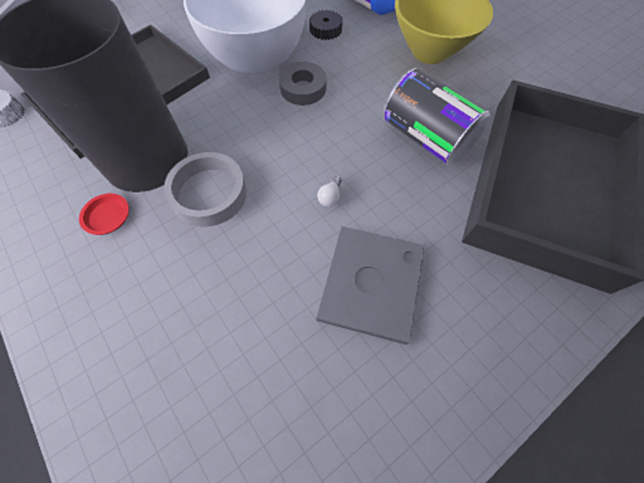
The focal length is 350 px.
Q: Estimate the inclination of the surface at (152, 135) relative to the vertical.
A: 0 deg.
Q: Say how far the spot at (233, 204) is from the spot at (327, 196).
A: 0.110 m.
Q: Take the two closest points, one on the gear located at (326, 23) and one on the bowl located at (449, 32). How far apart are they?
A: 0.093 m.
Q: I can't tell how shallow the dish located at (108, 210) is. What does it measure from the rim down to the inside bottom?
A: 0.007 m.
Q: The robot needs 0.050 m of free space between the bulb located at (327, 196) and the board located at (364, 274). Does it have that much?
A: Nope.
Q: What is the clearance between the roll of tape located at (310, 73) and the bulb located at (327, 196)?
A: 0.140 m.
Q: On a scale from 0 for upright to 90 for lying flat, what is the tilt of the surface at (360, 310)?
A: 90 deg.
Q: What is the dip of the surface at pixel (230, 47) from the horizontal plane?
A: 83 deg.
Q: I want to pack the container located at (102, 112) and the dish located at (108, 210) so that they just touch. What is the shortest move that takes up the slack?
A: 0.011 m.
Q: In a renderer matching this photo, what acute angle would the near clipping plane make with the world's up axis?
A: 64 deg.
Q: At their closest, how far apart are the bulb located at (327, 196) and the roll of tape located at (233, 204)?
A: 0.089 m.
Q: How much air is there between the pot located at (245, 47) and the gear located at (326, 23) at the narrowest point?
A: 0.021 m.
